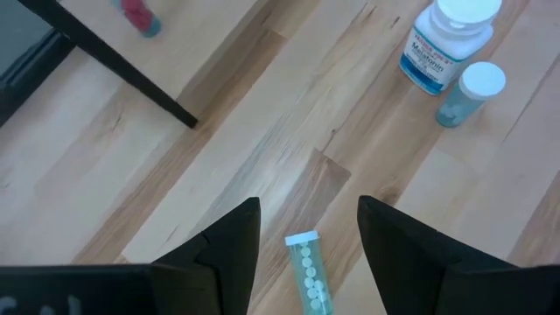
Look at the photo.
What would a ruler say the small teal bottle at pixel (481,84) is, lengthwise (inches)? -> 2.4 inches
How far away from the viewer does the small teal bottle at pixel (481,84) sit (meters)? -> 0.190 meters
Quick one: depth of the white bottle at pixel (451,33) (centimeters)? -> 19.1 centimeters
